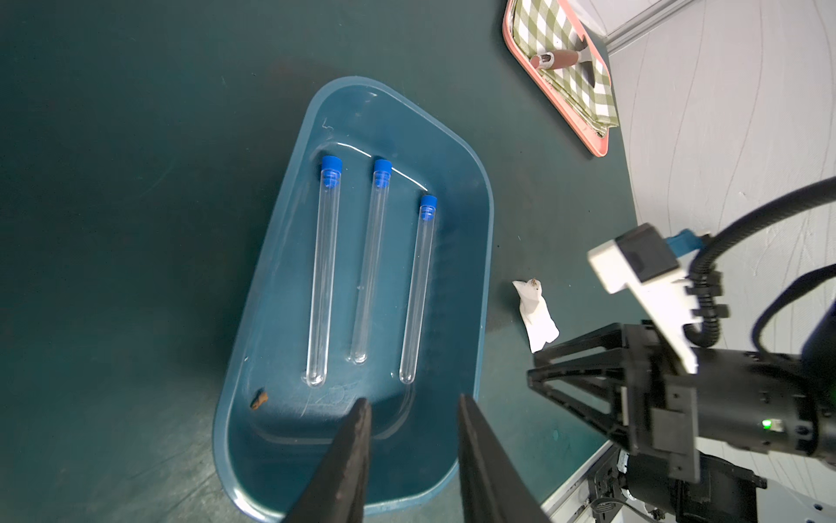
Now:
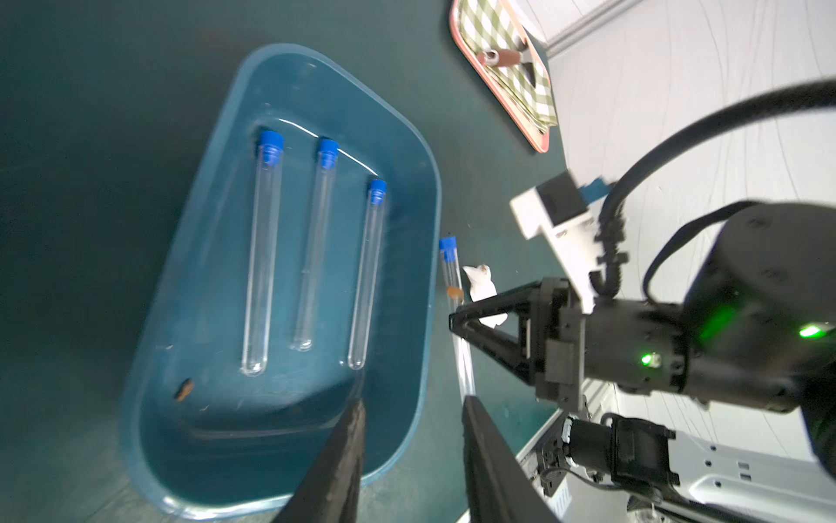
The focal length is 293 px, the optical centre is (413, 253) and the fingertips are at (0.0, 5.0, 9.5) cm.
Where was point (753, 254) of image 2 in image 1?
out of view
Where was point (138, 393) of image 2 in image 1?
[228, 405]
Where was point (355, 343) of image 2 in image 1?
[405, 358]
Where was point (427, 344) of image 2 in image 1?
[478, 365]
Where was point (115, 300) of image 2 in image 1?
[205, 314]
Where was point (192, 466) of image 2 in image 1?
[262, 468]
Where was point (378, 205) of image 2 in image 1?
[429, 221]
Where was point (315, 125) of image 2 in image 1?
[370, 145]
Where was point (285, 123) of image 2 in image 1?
[343, 146]
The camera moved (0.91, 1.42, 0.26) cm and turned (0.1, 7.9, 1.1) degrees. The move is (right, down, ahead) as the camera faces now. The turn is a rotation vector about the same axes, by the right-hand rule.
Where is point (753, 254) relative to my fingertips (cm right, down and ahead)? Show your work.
Same point in image 1: out of view, so can't triangulate
Depth: about 13.6 cm
Right of the camera = (x - centre x) * depth / focal length = (753 - 413) * 13.6 / 293 = 15.8 cm
Down from the camera = (y - centre y) * depth / focal length = (254 - 253) * 13.6 / 293 = 0.0 cm
From the fingertips = (right, down, depth) - fingertips = (15.8, 0.0, 13.6) - (0.0, 5.0, 9.5) = (15.8, -5.0, 4.1) cm
Between the fingers? no
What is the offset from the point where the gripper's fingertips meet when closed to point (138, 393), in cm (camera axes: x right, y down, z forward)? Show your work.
Same point in image 1: (228, 405)
Lens distortion: small, but non-square pixels can throw off triangulation
Depth: about 11.3 cm
Right of the camera: about -10.7 cm
Down from the camera: about 5.1 cm
From the fingertips = (right, down, depth) - fingertips = (-10.7, 5.1, 11.3) - (0.0, 5.0, 9.5) = (-10.7, 0.1, 1.8) cm
Between the fingers? no
